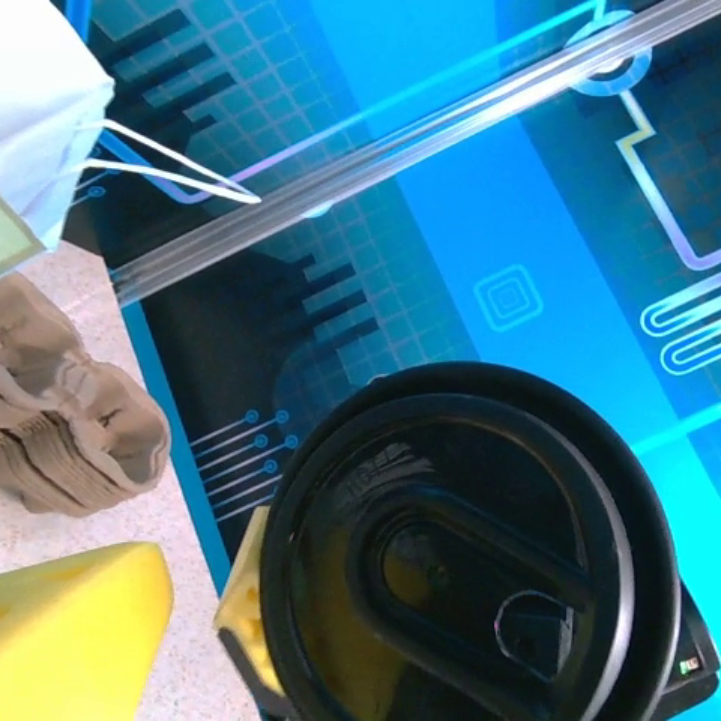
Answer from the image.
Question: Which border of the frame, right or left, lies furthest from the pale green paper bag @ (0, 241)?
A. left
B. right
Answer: B.

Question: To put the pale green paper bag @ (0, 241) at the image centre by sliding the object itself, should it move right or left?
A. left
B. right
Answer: B.

